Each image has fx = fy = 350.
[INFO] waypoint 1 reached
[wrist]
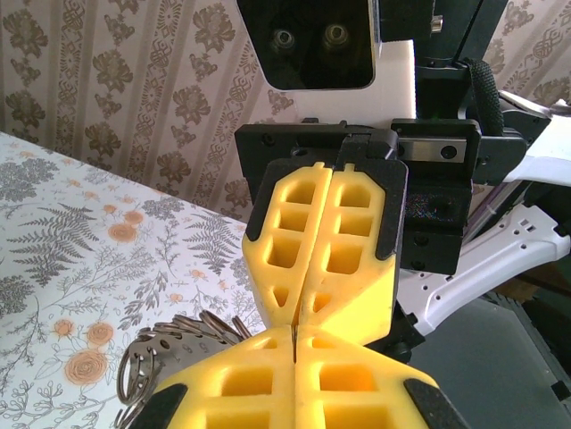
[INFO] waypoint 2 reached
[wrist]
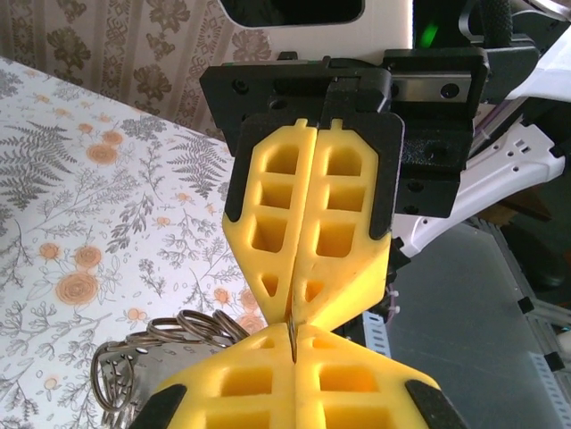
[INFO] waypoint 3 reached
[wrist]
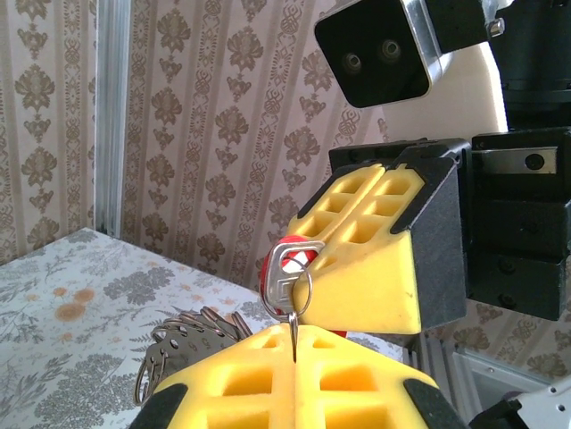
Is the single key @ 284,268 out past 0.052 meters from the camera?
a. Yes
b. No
a. Yes
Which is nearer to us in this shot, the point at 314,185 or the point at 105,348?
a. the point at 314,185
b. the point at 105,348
b. the point at 105,348
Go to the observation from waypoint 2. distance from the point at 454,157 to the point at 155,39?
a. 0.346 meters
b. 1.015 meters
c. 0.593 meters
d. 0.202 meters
c. 0.593 meters
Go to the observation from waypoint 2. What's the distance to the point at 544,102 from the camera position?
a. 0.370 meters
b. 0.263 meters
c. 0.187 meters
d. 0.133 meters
a. 0.370 meters
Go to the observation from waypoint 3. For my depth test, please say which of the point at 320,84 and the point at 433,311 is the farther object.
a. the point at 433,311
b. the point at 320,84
b. the point at 320,84
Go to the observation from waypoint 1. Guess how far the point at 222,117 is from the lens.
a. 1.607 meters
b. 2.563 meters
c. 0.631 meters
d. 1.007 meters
c. 0.631 meters
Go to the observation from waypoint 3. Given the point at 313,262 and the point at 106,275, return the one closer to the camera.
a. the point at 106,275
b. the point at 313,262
b. the point at 313,262
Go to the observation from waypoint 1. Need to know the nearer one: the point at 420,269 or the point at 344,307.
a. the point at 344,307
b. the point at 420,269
a. the point at 344,307
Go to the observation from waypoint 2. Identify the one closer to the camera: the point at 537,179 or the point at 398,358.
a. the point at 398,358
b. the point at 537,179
b. the point at 537,179
